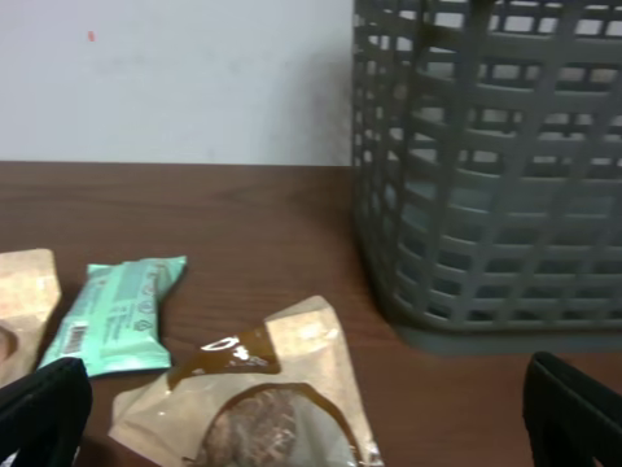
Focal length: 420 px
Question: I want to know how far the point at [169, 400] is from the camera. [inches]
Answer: 9.0

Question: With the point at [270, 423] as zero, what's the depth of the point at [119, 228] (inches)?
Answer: 8.8

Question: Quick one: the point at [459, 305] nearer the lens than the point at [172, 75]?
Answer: yes

